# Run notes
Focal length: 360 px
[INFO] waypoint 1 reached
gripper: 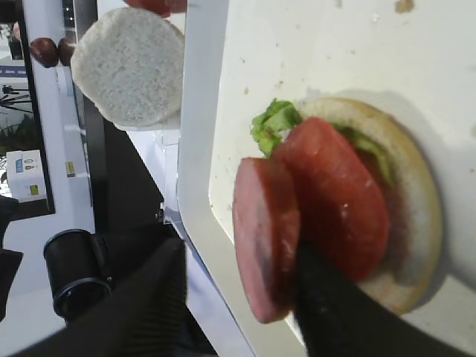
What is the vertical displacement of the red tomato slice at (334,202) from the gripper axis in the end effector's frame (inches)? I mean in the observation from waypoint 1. up by 0.7 inches
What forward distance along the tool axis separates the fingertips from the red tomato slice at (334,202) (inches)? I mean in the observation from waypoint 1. approx. 0.5 inches
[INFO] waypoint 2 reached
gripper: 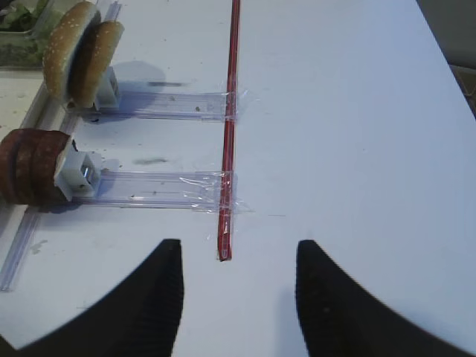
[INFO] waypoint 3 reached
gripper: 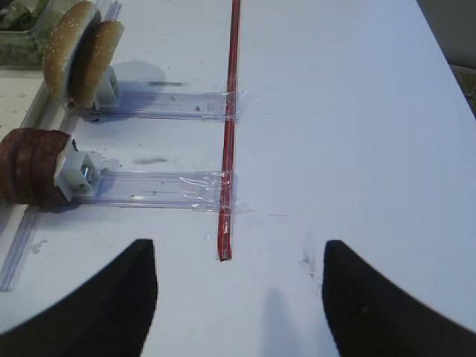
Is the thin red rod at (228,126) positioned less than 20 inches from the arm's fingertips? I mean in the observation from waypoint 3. yes
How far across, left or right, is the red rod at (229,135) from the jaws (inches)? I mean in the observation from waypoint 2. left by 0.4 inches
